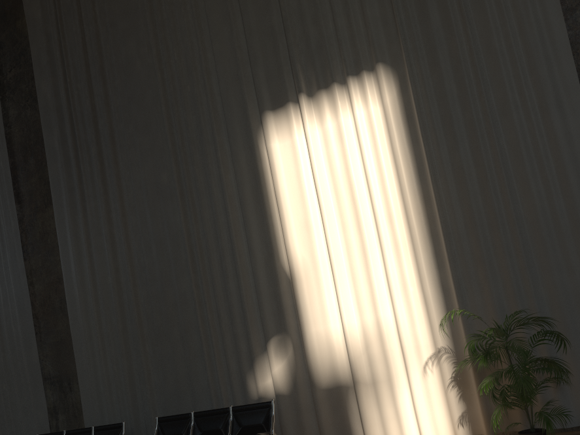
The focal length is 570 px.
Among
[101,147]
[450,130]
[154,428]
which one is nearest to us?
[450,130]

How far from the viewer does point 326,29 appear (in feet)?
24.5

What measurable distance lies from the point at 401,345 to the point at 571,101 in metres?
3.07

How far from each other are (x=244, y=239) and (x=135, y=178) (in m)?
2.13

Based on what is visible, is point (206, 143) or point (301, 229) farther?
point (206, 143)

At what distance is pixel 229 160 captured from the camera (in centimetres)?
804

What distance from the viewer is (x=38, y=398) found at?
938 centimetres

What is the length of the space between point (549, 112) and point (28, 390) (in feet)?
29.1

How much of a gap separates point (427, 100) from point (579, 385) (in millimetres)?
3458

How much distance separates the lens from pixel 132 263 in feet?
28.3

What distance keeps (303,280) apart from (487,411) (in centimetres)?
265

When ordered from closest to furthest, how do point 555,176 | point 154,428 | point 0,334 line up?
point 555,176 → point 154,428 → point 0,334

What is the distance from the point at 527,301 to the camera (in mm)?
5919

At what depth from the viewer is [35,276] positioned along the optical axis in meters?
9.90

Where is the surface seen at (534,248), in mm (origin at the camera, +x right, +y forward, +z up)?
(2537, 5984, -321)

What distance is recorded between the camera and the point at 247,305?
752 cm

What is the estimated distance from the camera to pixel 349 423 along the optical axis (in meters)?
6.65

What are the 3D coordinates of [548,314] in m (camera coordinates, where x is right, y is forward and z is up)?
(2.66, 5.83, -0.99)

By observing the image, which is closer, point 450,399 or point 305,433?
point 450,399

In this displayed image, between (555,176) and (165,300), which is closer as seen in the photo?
(555,176)

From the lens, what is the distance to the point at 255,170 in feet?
25.3

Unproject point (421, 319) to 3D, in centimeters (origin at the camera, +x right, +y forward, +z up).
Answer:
(149, 643, -115)

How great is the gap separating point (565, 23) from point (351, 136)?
8.17ft
